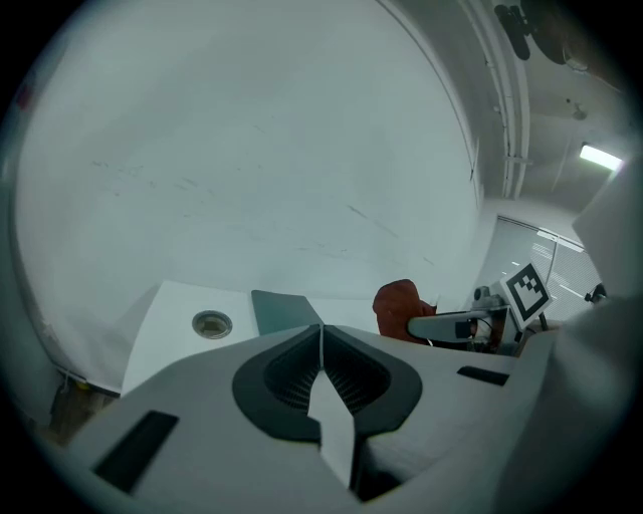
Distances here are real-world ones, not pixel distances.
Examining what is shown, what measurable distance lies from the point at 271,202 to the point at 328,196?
0.155m

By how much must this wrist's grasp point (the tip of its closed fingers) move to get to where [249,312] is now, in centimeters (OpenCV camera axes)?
(-15.9, 6.9, 18.1)

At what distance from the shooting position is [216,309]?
0.251 meters

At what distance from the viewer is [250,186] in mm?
302

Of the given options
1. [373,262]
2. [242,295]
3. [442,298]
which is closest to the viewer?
[242,295]

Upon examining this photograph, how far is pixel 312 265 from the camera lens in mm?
456

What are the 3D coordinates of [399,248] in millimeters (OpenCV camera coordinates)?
(370, -30, 672)

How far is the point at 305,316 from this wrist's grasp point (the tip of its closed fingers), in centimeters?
26.2

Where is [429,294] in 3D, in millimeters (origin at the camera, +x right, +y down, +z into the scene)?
(1000, 370, 1207)

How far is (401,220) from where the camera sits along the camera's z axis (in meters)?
0.608

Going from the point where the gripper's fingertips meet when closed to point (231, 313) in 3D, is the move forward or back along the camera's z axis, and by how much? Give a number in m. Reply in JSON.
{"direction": "forward", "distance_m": 0.153}

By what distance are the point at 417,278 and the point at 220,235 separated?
108.6 cm

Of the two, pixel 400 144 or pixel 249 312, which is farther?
pixel 400 144

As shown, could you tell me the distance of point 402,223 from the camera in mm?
621

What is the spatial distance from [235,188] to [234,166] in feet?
0.157

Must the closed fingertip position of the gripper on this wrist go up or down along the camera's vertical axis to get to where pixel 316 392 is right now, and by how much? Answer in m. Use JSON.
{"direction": "down", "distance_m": 0.154}

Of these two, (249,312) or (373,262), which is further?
(373,262)

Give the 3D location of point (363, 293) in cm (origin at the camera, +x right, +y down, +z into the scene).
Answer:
(18.1, 16.9, 63.3)

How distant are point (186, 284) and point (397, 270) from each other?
826 millimetres

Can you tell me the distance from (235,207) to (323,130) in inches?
11.51

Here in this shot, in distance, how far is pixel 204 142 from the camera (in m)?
0.220

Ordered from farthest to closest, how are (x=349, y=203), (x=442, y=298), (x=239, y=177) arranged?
(x=442, y=298) > (x=349, y=203) > (x=239, y=177)

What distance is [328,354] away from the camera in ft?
0.305

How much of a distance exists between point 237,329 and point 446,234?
4.514ft

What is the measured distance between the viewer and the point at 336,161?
0.377 metres

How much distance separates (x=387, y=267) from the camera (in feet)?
2.191
